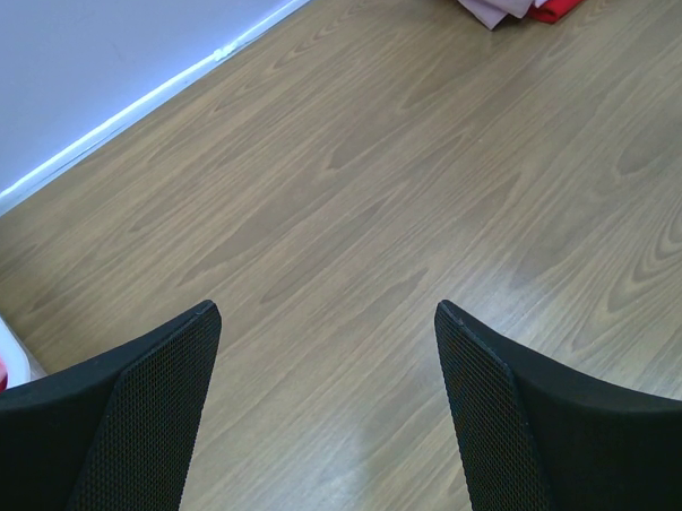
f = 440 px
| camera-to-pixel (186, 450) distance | 119 millimetres. |
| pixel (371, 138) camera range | 470 millimetres. |
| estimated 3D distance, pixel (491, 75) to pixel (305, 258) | 291 millimetres. |
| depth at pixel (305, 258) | 416 millimetres. |
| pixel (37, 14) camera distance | 440 millimetres. |
